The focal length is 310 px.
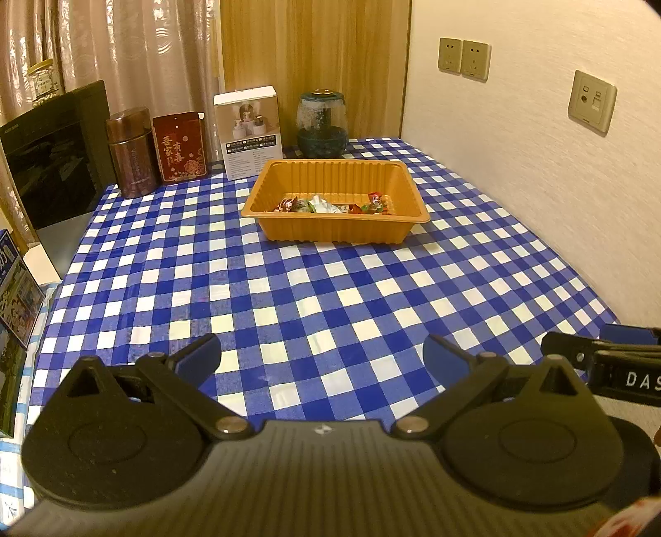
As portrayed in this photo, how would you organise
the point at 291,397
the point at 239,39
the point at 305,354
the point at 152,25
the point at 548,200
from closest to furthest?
the point at 291,397, the point at 305,354, the point at 548,200, the point at 239,39, the point at 152,25

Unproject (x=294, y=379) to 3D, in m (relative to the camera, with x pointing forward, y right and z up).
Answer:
(0.307, -0.030, -0.125)

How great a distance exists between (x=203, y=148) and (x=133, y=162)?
165mm

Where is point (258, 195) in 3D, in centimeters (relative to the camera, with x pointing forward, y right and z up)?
(48.4, -10.4, 10.6)

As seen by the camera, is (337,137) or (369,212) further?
(337,137)

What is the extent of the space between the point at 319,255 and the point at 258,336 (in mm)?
165

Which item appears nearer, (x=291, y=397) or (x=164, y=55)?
(x=291, y=397)

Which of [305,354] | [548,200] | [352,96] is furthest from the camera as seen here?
[352,96]

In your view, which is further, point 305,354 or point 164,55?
point 164,55

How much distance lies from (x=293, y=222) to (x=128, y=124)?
45.4cm

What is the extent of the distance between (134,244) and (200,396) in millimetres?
518

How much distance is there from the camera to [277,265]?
1.470ft

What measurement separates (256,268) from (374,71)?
25.95 inches

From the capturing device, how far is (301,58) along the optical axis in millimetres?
657

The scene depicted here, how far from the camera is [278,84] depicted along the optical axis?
0.682m

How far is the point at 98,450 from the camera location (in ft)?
0.135

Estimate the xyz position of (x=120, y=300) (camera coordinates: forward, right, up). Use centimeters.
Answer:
(37.7, -29.4, -5.8)

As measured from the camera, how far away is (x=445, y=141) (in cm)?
70.9

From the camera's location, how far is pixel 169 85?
1.223m

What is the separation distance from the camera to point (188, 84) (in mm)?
1239

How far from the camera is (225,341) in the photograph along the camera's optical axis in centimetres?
34.2

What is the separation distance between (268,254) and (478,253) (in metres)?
0.342

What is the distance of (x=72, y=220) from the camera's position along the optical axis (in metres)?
0.722
